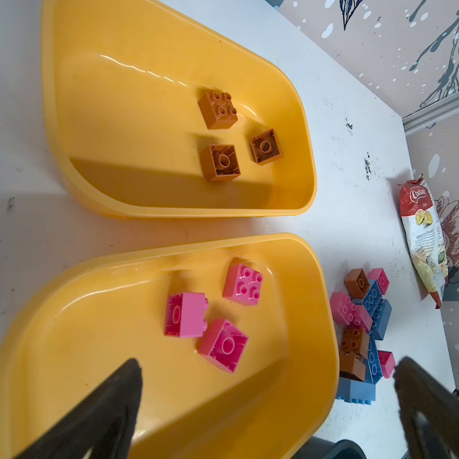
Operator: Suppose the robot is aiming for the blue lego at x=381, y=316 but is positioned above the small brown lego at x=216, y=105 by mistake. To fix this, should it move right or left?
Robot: right
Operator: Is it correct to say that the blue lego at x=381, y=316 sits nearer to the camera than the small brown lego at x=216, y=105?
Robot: no
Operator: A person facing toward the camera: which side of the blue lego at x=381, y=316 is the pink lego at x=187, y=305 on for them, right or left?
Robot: right
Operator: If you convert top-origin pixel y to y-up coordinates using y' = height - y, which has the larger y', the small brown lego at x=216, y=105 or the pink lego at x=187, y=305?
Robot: the small brown lego
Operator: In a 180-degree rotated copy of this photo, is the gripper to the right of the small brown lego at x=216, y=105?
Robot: no
